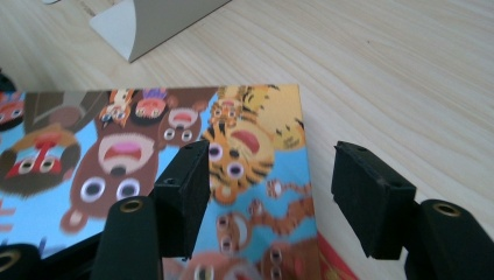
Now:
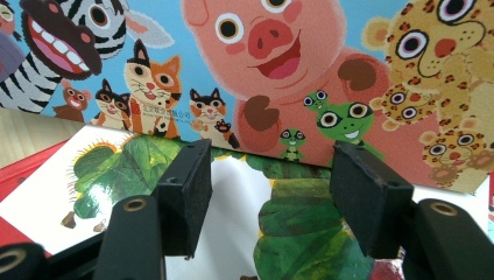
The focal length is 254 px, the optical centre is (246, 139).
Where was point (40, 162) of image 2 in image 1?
out of view
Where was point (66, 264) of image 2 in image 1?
on the gripper
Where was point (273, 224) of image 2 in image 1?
out of view
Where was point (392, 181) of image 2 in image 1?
on the gripper
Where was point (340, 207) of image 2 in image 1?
on the gripper
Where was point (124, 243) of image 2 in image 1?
on the gripper
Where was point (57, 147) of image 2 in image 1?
out of view
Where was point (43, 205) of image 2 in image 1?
out of view
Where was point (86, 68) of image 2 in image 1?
out of view
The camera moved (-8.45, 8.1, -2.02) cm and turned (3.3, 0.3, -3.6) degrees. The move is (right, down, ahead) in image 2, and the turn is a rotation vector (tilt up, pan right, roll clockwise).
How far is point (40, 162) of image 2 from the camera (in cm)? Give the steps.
In image 1: out of view, so can't triangulate
Depth by eye ≈ 13.5 cm
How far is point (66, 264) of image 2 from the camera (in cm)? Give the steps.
In image 1: it moves with the camera, so can't triangulate
Depth by eye ≈ 5.2 cm
